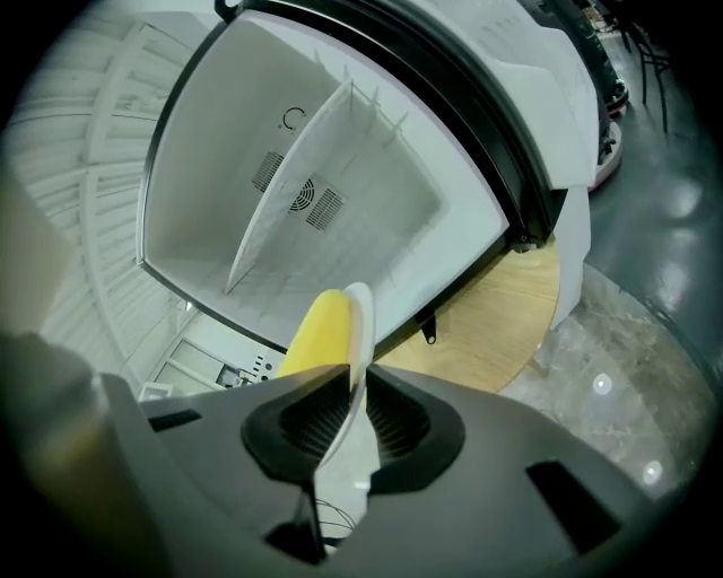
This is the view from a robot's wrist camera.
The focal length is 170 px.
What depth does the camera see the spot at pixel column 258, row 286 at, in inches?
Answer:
13.0 inches
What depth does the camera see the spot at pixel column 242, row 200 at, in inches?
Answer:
12.3 inches
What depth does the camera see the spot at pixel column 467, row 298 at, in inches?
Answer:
9.5 inches
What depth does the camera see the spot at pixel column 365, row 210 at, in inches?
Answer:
13.6 inches
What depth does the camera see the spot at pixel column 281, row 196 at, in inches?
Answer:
9.0 inches
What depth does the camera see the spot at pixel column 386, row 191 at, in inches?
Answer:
12.6 inches
